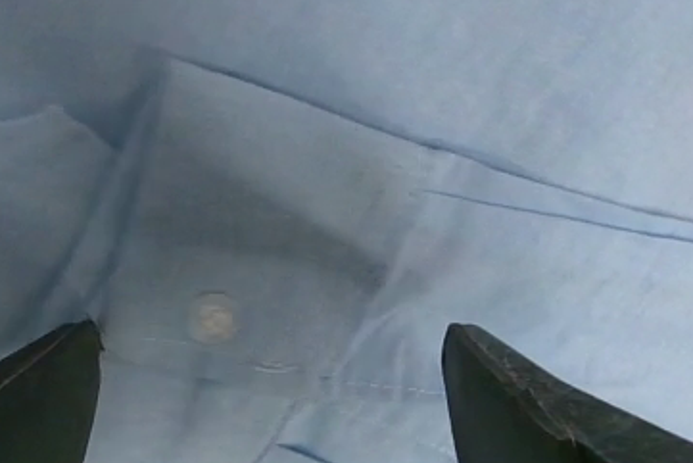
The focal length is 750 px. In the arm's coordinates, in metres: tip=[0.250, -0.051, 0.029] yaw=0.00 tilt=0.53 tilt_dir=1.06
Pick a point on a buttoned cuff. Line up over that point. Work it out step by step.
Buttoned cuff: at (237, 302)
Going straight down, the gripper lands at: (262, 324)
Offset right in the image ≈ -0.005 m
Offset up in the image ≈ 0.006 m
Image right, in the arm's axes = (cos(yaw), sin(yaw)) = (cos(0.00), sin(0.00)) = (1.000, 0.000)
Image up, in the arm's axes = (-sin(yaw), cos(yaw)) = (0.000, 1.000)
Move = offset right · image right + offset up · image up = -0.005 · (1.000, 0.000) + 0.006 · (0.000, 1.000) = (-0.005, 0.006) m
Goal = tip + move = (0.250, -0.051) + (-0.005, 0.006) = (0.245, -0.045) m
Length of the move = √((-0.005)² + 0.006²) = 0.008 m
Lined up before the move (within 0.02 m)? 0.008 < 0.02, so yes
